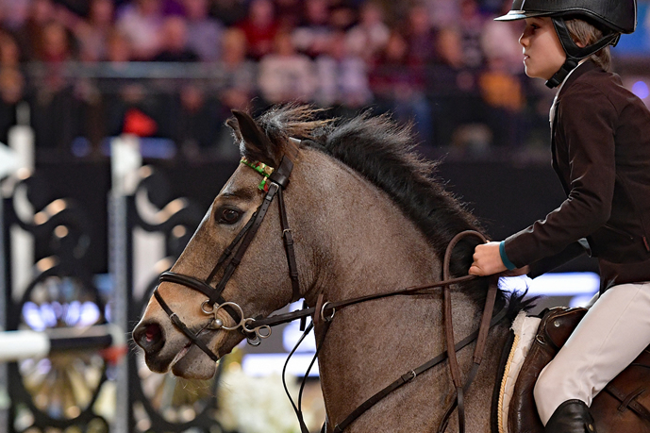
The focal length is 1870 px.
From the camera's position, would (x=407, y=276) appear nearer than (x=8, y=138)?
Yes

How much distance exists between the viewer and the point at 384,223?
15.9 ft

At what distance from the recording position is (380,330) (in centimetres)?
474

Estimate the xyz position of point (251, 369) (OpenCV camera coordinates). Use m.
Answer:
(-0.55, 1.14, 13.85)

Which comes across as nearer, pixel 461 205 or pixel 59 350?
pixel 461 205

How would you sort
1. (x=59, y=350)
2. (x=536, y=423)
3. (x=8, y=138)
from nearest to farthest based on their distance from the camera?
(x=536, y=423), (x=59, y=350), (x=8, y=138)

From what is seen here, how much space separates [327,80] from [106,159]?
2.57 metres

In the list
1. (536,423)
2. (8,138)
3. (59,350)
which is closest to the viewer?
(536,423)

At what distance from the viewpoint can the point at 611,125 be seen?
4.44 metres

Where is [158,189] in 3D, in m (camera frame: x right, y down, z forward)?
(-0.82, -0.13, 9.18)

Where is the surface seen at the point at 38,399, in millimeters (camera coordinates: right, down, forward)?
(-1445, 922, 9366)

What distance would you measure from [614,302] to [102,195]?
10.5 meters

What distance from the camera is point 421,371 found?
466 centimetres

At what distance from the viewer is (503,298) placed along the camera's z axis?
493 centimetres

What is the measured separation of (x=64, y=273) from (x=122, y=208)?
0.48 m

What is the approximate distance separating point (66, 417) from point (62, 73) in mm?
6552

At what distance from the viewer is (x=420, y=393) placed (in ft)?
15.2

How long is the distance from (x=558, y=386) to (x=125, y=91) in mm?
11399

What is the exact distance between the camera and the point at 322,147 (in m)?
5.01

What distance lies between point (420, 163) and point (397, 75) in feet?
39.1

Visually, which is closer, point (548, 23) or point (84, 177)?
point (548, 23)

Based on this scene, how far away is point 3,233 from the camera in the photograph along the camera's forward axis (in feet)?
28.7

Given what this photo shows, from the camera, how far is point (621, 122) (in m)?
4.49
